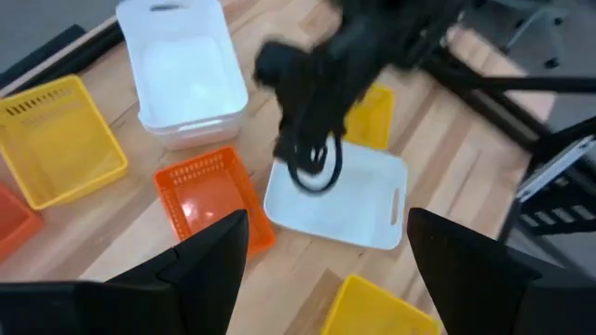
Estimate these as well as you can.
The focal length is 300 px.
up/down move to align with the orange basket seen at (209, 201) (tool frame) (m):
0.143 down
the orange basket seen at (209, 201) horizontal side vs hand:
left
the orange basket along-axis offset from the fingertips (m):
0.313
